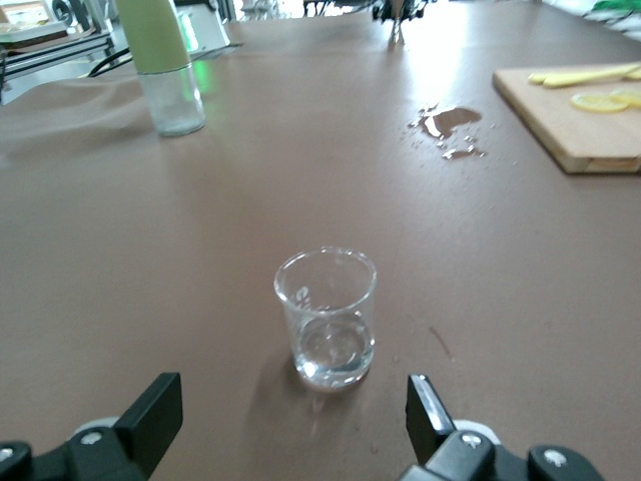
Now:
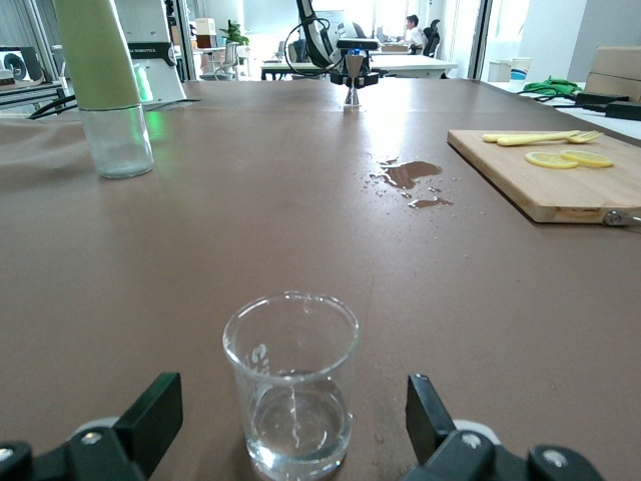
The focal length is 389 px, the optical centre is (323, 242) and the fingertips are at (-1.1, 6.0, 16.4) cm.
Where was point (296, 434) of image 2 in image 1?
[332, 354]
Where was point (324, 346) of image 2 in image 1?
[351, 288]
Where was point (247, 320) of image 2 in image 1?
[292, 269]
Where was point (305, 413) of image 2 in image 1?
[338, 338]
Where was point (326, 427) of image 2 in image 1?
[353, 349]
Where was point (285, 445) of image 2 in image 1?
[324, 361]
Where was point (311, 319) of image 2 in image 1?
[342, 268]
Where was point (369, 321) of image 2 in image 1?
[395, 267]
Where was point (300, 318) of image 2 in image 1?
[333, 267]
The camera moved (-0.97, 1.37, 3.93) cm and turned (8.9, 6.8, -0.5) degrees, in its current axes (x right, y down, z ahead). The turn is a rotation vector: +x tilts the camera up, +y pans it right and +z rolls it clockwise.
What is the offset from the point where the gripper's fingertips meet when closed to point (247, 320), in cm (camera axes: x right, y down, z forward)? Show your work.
Match in image 1: (292, 269)
Lens distortion: small, but there's too little parallax to triangulate reliably
Depth by eye ≈ 16.2 cm
Right of the camera = (x - centre x) × depth / focal length = (247 - 323) × 16.2 / 389 = -3.2 cm
Down from the camera = (y - centre y) × depth / focal length = (320 - 242) × 16.2 / 389 = 3.2 cm
From the fingertips = (right, down, depth) - fingertips = (-3.2, 3.2, 16.2) - (-1.1, 6.0, 16.4) = (-2.1, -2.8, -0.2) cm
If I closed now, would that point be between the fingertips? no
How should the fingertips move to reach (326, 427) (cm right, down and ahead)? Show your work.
Match in image 1: (353, 349)
Lens distortion: small
Without the rotation = (353, 349) rotated by (-8.9, -6.8, 0.5) degrees = (306, 417)
Parallax in x = 306 - 326 = -20 px
Pixels from centre = 306 - 323 = -17 px
Depth = (focal length × move right - pixels from centre × move ahead) / parallax = (389 × (-0.97) - (-17) × 3.93) / (-20) = (-377.33 - (-66.81)) / (-20) = -310.52 / (-20) = 15.5 cm
Right of the camera = (x - centre x) × depth / focal length = (326 - 323) × 15.5 / 389 = 0.1 cm
Down from the camera = (y - centre y) × depth / focal length = (427 - 242) × 15.5 / 389 = 7.4 cm
From the fingertips = (right, down, depth) - fingertips = (0.1, 7.4, 15.5) - (-1.1, 6.0, 16.4) = (1.2, 1.4, -0.9) cm
If I closed now, would that point be between the fingertips? maybe
